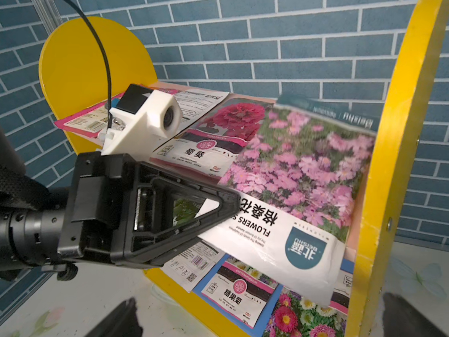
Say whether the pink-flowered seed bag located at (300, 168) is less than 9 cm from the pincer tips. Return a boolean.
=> False
